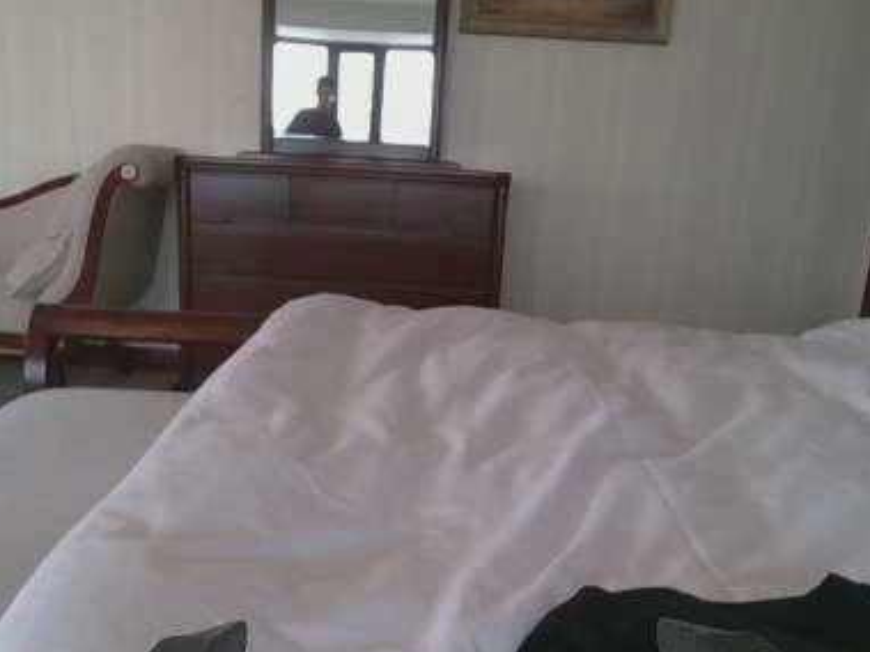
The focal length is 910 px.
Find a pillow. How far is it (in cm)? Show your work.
Location: (42, 260)
Endpoints: (11, 295), (66, 234)
Size in pixels = √((66 − 11)² + (295 − 234)²) = 82 px
True size ≈ 27.8 cm
Depth = focal length × true size / size in pixels = 910 × 27.8 / 82 = 308.5 cm
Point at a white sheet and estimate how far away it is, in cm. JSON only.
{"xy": [389, 487], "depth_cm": 79.9}
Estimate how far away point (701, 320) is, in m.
3.731
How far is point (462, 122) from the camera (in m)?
3.515
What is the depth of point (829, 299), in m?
3.713
